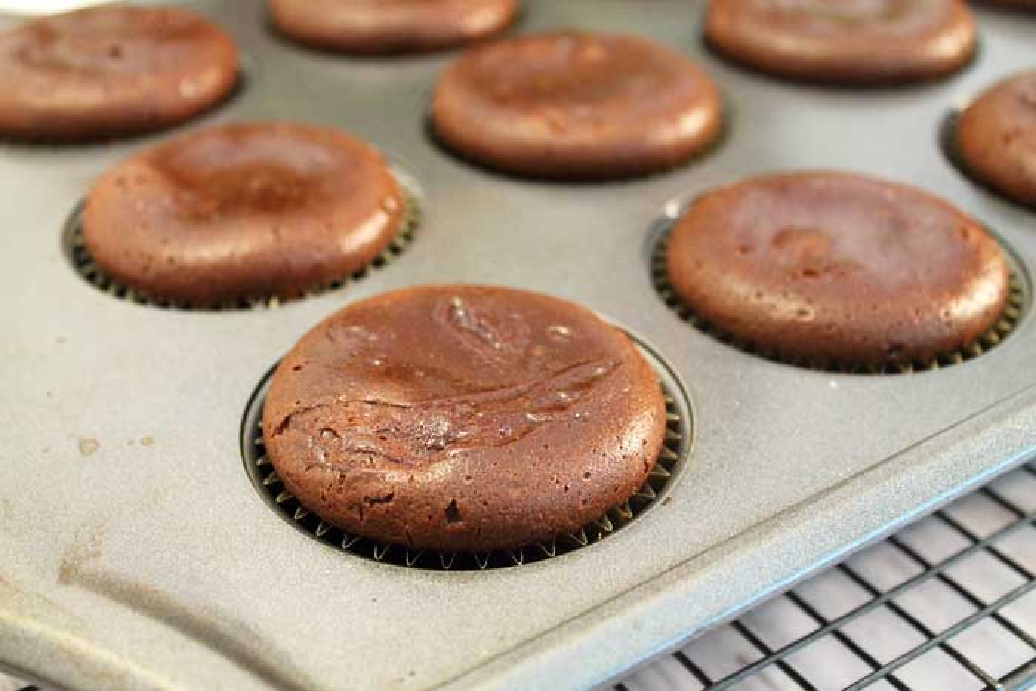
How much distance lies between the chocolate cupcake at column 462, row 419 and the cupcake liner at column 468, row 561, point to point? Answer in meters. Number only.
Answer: 0.023
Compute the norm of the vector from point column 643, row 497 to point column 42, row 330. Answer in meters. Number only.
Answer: 0.113
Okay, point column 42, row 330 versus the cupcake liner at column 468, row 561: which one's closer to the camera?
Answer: cupcake liner at column 468, row 561
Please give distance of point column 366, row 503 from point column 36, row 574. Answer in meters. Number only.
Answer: 0.050
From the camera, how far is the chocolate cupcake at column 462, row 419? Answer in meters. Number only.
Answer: 0.271
